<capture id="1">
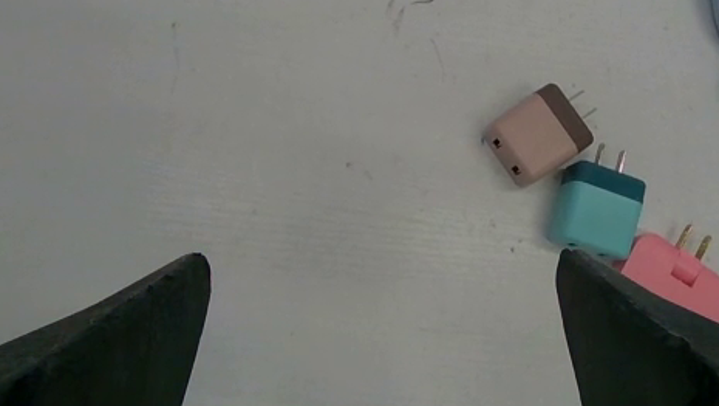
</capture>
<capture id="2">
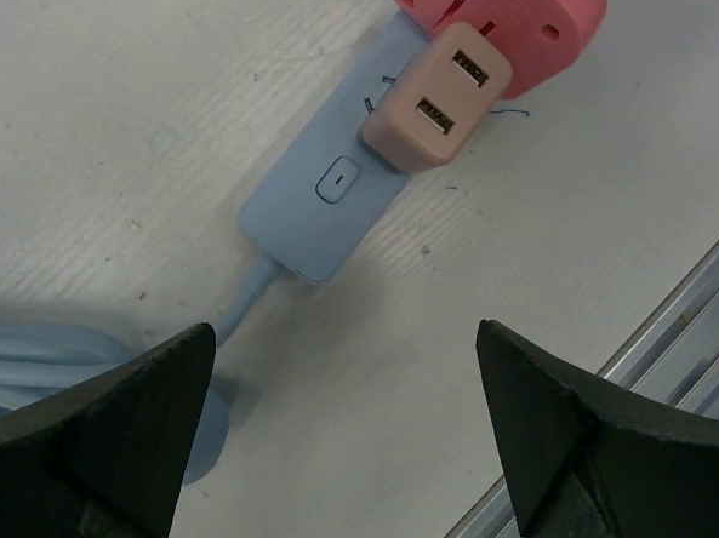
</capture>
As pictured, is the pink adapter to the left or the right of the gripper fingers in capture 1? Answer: Right.
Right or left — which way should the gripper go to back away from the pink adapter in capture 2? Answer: Left.
